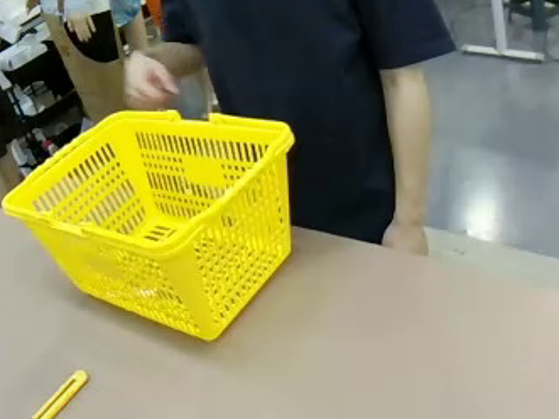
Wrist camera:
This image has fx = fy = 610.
Would you mind estimating how wide the basket located at (157, 210) is? About 13.5 inches.
